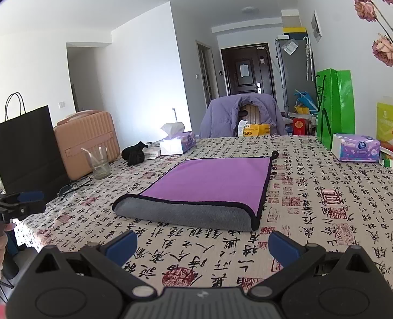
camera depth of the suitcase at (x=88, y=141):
0.73 meters
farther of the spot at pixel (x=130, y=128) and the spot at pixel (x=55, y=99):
the spot at pixel (x=130, y=128)
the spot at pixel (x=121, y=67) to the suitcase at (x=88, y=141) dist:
3.15 meters
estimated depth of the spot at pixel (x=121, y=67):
3.24 meters
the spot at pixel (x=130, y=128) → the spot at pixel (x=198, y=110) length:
1.30 meters
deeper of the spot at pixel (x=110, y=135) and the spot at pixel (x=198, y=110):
the spot at pixel (x=198, y=110)
